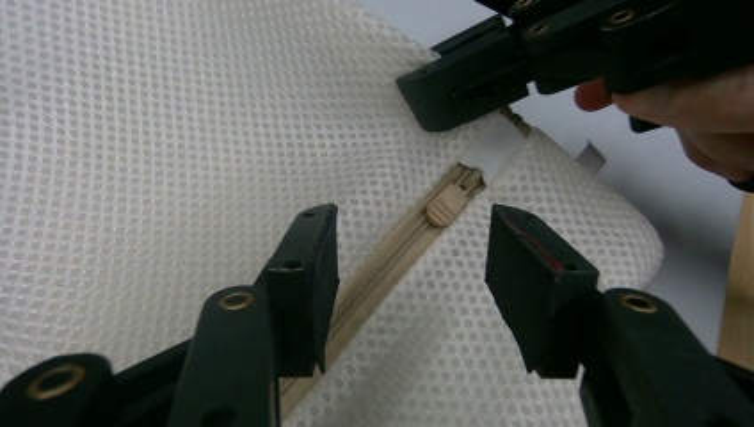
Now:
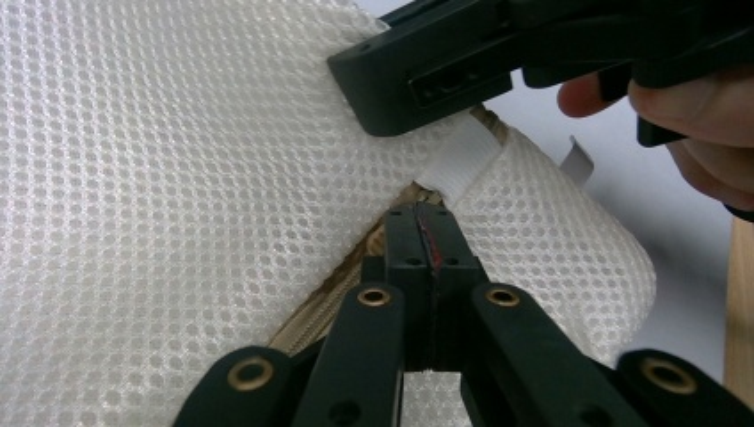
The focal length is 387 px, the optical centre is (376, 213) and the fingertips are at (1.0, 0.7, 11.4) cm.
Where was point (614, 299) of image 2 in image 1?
[624, 256]
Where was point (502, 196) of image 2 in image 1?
[528, 173]
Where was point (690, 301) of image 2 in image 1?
[696, 271]
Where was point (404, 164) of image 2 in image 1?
[451, 148]
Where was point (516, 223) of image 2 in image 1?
[541, 193]
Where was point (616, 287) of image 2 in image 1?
[625, 247]
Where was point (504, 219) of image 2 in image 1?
[531, 190]
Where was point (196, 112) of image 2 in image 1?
[293, 117]
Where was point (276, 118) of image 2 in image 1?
[358, 120]
